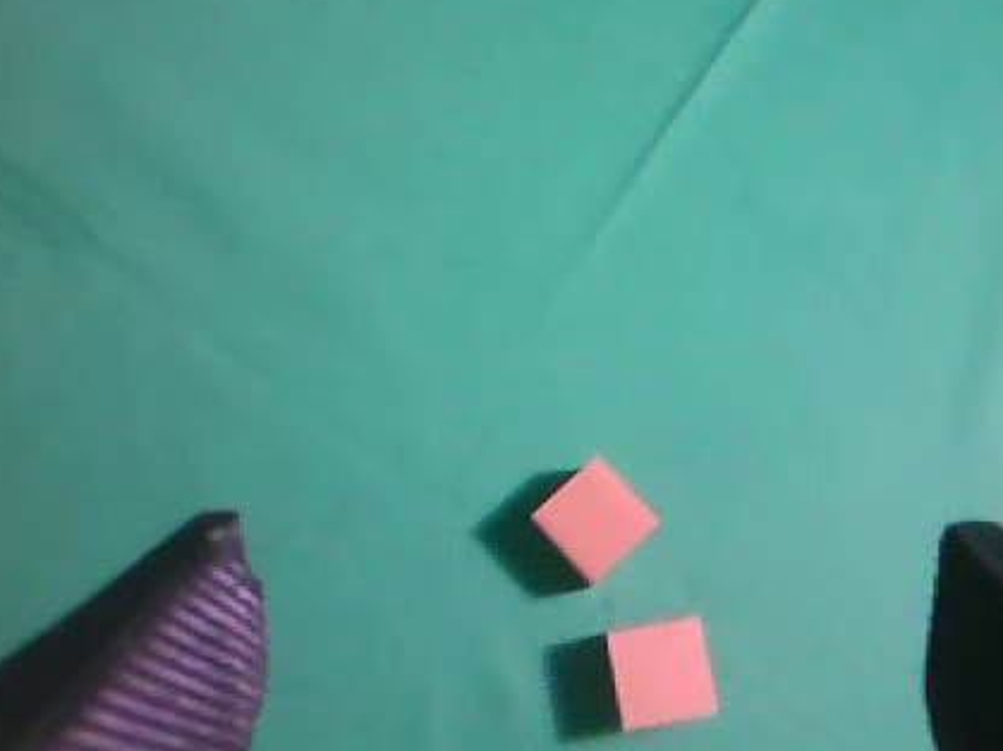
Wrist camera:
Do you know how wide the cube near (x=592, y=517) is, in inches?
1.2
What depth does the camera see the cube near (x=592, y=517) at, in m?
0.383
